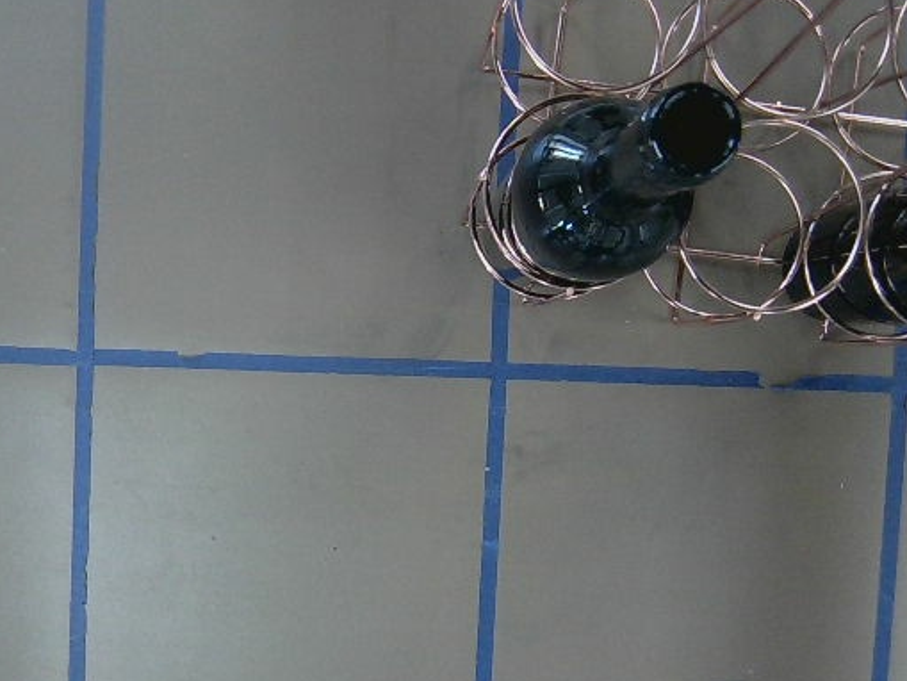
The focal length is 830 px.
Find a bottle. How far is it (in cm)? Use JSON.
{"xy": [610, 168], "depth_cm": 28.0}
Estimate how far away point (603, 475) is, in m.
0.490
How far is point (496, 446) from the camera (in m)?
0.490
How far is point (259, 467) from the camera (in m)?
0.491
